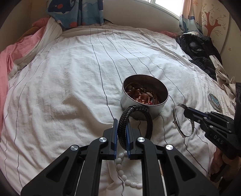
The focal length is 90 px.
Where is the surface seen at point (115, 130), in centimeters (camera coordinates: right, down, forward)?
(-0.5, 3.3, 9.1)

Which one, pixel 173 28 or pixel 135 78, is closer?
pixel 135 78

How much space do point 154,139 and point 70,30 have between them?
0.830m

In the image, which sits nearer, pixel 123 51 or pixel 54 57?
pixel 54 57

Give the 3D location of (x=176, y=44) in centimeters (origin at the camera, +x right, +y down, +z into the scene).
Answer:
(57.6, -54.5, 70.0)

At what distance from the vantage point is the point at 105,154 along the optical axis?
0.202ft

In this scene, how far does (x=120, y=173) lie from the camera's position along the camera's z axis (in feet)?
0.339

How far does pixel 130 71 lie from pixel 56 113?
0.233 meters

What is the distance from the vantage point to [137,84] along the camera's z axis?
22.3 cm

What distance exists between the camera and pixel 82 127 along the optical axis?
13.7 cm

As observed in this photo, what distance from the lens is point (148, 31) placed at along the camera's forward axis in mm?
713

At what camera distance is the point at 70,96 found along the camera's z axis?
15.5 cm

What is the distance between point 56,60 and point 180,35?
1.443 m

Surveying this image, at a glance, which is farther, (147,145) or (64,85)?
(64,85)

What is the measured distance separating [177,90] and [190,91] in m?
0.062

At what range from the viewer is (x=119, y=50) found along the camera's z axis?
39.7cm

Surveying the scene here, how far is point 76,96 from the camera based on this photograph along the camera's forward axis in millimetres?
154
